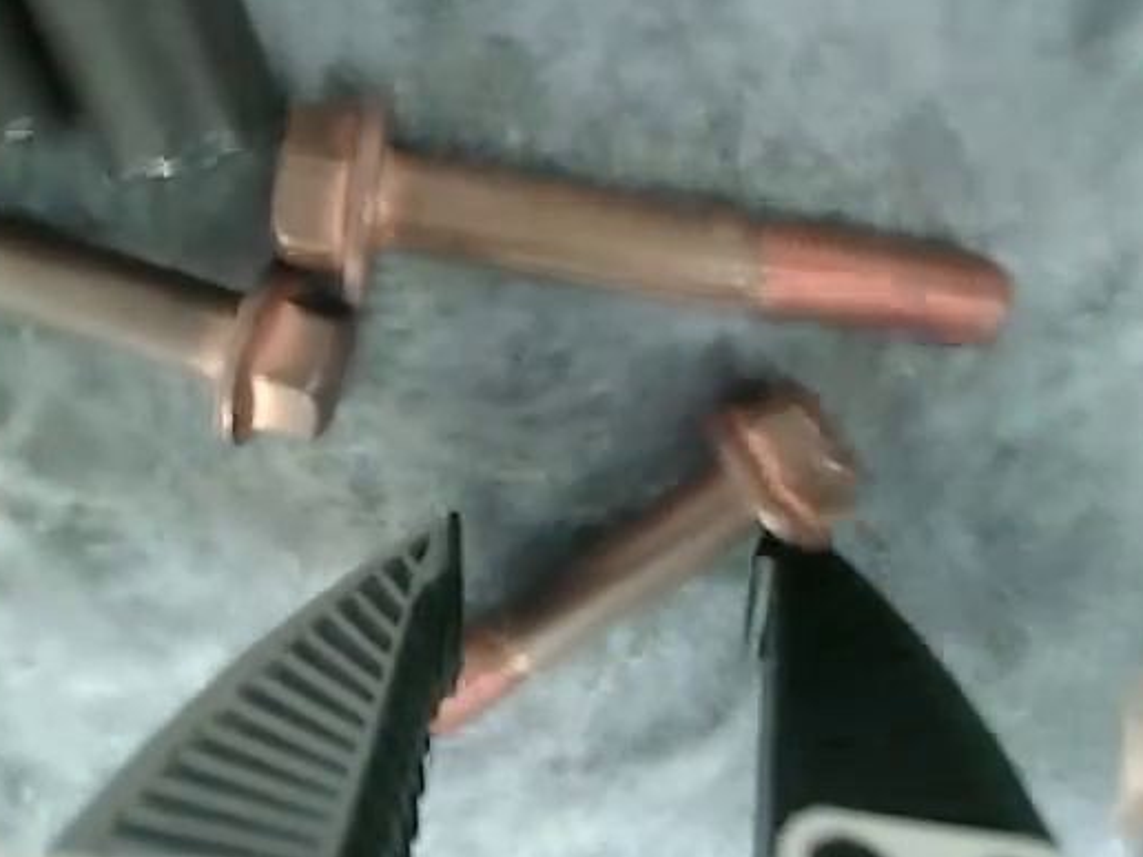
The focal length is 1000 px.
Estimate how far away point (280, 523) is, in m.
0.130
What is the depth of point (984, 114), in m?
0.105
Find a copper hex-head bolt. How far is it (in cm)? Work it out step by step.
Position in the image: (357, 198)
Opposite edges: (278, 181), (880, 329)
Size in the image = sqrt((880 - 278)**2 + (329 - 181)**2) = 620 px
Physical size ~ 6.4 cm
Depth = focal length * physical size / size in the image = 1000 * 6.4 / 620 = 10.3 cm
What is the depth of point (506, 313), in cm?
11.6
